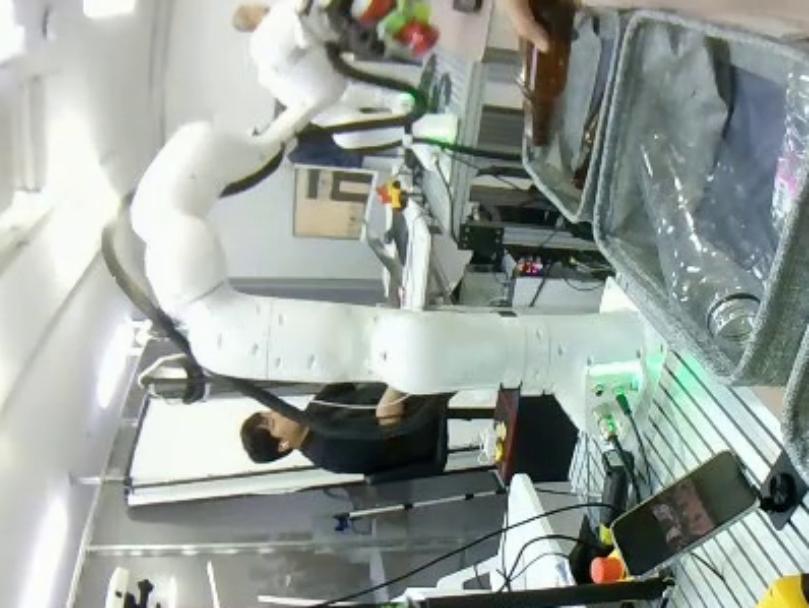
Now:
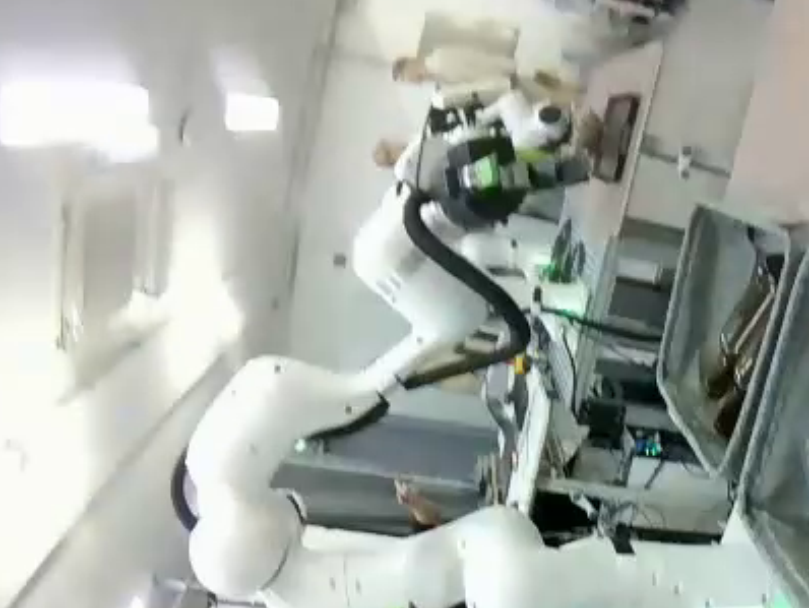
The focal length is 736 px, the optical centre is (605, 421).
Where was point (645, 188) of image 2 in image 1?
[503, 17]
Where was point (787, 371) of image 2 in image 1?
[623, 118]
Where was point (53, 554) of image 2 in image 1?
out of view
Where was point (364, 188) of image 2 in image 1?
[226, 56]
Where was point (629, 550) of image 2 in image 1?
[512, 318]
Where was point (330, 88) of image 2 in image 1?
out of view
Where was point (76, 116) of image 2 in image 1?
out of view
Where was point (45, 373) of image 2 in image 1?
out of view
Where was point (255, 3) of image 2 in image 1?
out of view
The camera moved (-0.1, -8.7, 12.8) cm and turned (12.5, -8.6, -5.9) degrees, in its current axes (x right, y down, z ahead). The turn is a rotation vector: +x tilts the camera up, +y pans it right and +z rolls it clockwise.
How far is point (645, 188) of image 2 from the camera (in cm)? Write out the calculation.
Same point in image 1: (503, 17)
Lens distortion: too large to triangulate
Depth ≈ 234.4 cm
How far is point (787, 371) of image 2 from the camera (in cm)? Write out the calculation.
Same point in image 1: (623, 118)
Lens distortion: too large to triangulate
Depth ≈ 54.7 cm
